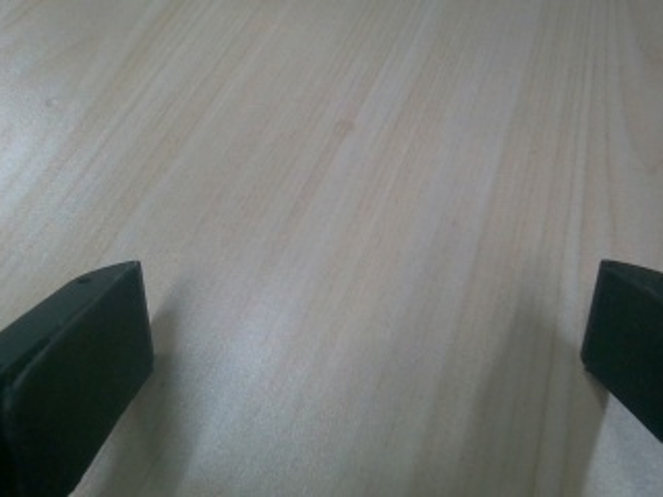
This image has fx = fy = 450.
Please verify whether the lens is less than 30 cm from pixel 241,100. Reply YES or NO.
YES
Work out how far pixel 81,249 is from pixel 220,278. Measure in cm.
approximately 3.6 cm
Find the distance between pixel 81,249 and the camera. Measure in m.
approximately 0.109 m
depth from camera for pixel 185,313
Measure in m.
approximately 0.102 m
